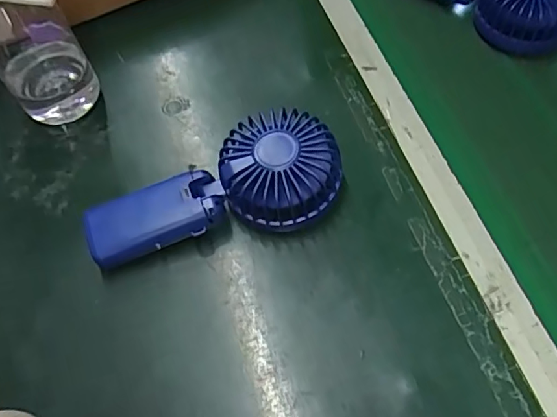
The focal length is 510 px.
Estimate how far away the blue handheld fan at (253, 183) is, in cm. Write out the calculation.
Edges: (84, 215), (341, 160)
Actual size ~ 18.8 cm
Apparent size = sqrt((341 - 84)**2 + (215 - 160)**2) = 263 px
Depth = focal length * actual size / apparent size = 510 * 18.8 / 263 = 36.5 cm
